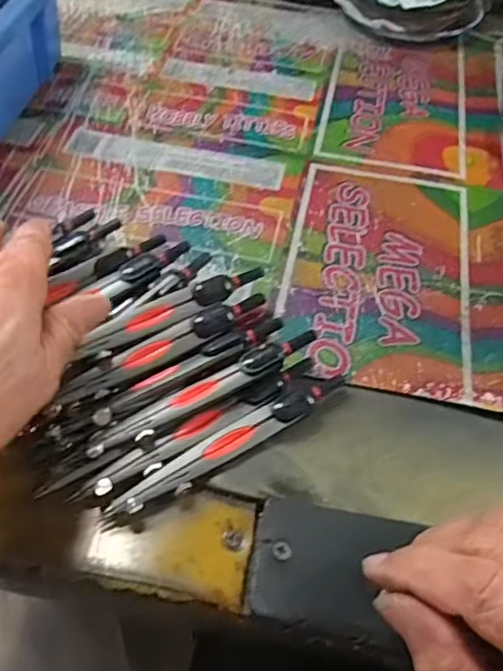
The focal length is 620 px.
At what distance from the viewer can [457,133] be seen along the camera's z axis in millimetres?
463

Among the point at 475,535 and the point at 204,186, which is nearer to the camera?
the point at 475,535

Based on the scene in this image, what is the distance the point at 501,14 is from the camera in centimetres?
56.8

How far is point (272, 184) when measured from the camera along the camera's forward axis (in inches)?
16.40

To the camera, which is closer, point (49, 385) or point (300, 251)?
point (49, 385)

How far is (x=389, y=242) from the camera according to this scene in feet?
1.277

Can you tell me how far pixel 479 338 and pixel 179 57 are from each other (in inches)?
13.49

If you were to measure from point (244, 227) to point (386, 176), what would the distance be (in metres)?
0.113

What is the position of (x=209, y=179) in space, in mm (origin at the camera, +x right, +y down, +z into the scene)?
(-28, -105, 417)

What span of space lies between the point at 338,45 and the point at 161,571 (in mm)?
464

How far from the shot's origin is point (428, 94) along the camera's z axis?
497 mm

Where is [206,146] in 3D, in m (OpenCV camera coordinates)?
(-0.032, -0.134, 0.439)

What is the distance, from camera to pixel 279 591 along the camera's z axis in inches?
9.78

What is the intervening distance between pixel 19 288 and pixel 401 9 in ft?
1.511

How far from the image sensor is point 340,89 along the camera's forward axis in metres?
0.495

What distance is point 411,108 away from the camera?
18.94 inches

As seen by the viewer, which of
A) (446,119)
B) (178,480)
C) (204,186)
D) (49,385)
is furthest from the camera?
(446,119)

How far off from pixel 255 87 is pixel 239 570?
0.374 meters

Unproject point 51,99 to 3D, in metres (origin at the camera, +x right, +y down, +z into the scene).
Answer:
(-0.152, -0.179, 0.465)

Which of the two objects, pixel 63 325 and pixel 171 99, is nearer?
pixel 63 325

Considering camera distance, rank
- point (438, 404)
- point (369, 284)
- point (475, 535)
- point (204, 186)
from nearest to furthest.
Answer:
point (475, 535), point (438, 404), point (369, 284), point (204, 186)

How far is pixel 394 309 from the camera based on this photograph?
355 millimetres

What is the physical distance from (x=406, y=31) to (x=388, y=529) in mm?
441
